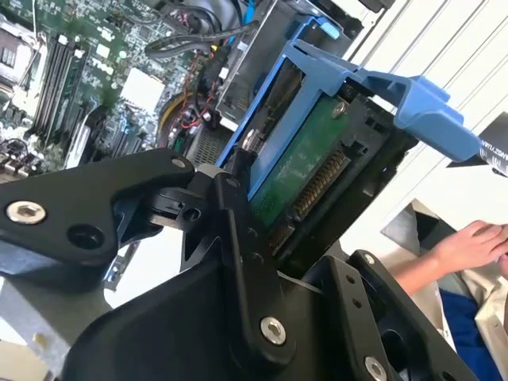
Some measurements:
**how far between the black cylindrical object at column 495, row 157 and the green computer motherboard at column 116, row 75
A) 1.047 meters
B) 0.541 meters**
B

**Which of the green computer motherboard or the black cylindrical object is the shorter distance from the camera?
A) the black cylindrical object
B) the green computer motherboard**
B

